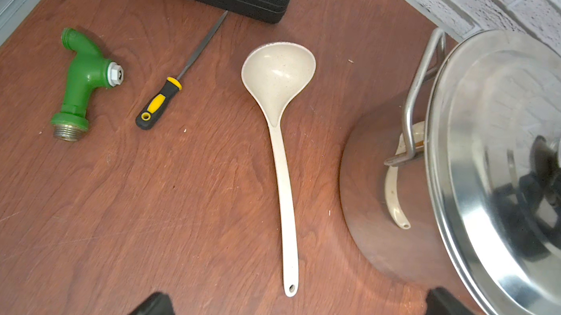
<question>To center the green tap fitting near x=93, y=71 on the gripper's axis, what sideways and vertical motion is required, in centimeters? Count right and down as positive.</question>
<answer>[-20.4, -3.1]</answer>
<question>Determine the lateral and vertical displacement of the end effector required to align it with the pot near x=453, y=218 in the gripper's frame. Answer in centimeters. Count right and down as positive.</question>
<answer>[+11.0, +4.2]</answer>
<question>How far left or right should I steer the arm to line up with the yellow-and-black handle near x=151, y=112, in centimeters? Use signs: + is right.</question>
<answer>-15.8</answer>
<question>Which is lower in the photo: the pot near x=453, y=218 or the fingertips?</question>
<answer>the fingertips</answer>
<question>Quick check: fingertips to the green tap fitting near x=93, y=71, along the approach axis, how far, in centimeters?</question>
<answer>20.4</answer>
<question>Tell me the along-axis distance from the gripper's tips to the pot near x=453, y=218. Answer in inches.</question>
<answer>3.5</answer>
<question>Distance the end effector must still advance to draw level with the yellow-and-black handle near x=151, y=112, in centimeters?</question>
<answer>20.5</answer>
